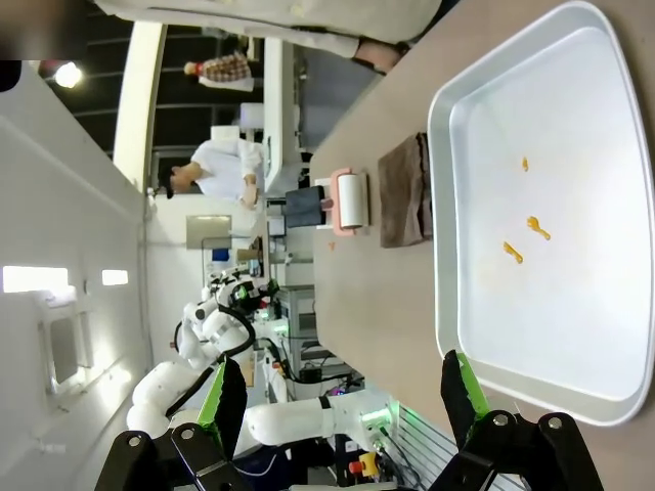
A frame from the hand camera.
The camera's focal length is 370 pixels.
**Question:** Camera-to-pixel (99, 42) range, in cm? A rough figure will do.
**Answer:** approximately 446 centimetres

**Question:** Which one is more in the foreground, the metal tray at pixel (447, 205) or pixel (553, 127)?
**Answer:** pixel (553, 127)

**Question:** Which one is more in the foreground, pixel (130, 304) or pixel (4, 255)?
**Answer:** pixel (4, 255)

